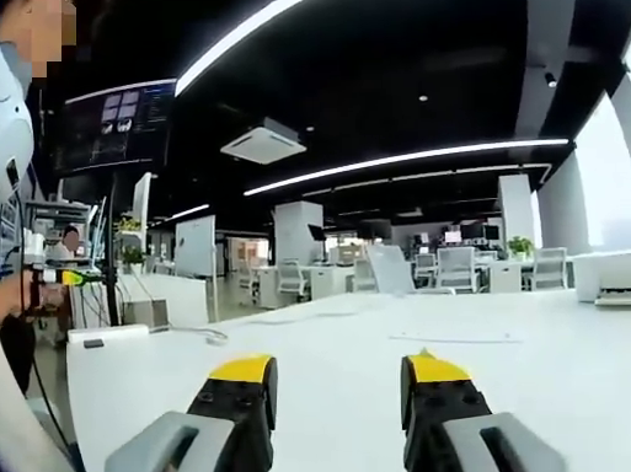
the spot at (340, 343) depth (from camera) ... 0.50m
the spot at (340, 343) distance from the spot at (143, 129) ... 0.95m
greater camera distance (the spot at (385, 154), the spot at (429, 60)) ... The spot at (385, 154)
